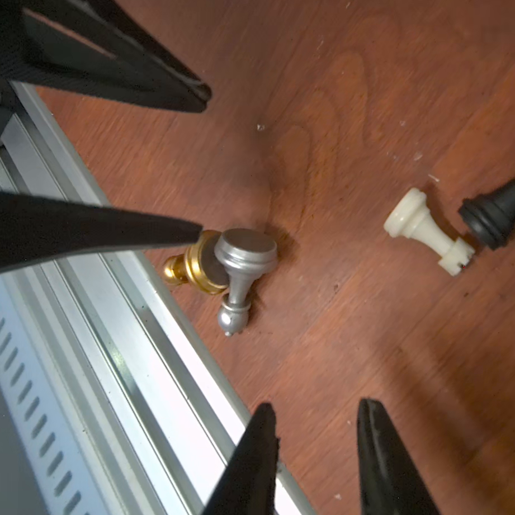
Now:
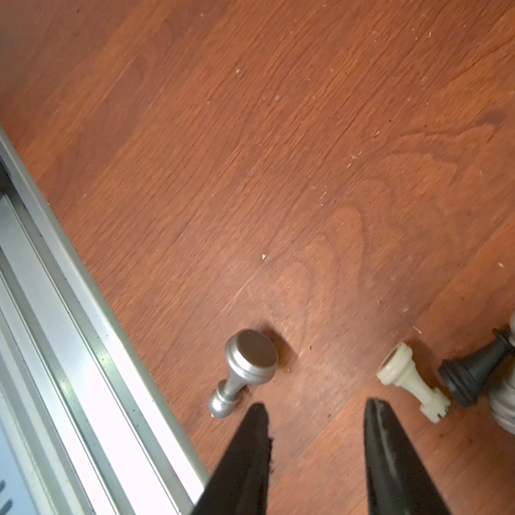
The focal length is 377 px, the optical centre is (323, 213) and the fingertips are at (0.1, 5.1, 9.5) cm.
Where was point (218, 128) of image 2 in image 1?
out of view
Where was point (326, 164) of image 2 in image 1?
[322, 10]
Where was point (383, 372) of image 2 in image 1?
[390, 219]
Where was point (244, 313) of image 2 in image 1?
[241, 191]
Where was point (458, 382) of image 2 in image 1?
[484, 220]
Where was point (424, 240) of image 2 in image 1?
[439, 73]
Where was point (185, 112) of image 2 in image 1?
out of view
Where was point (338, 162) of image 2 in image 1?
[335, 5]
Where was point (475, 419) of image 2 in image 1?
[508, 271]
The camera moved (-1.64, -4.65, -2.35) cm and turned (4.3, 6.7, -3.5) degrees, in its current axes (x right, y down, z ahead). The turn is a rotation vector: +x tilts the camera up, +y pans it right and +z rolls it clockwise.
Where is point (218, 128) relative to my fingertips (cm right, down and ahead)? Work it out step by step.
In image 1: out of view, so can't triangulate
Depth by eye: about 21.4 cm
Right of the camera: about -5.9 cm
Down from the camera: about -4.4 cm
Offset = (right, down, depth) - fingertips = (-5.9, -4.4, 21.4) - (0.1, 5.1, 9.5) = (-6.0, -9.5, 11.9) cm
Is that point where the fingertips would close? no
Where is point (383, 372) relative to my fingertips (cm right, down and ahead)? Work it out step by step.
In image 1: (390, 219)
Lens distortion: small, but non-square pixels can throw off triangulation
Depth by eye: about 14.9 cm
Right of the camera: about 2.4 cm
Down from the camera: about 5.9 cm
Offset = (right, down, depth) - fingertips = (2.4, 5.9, 14.9) - (0.1, 5.1, 9.5) = (2.3, 0.8, 5.4) cm
Is that point where the fingertips would close? no
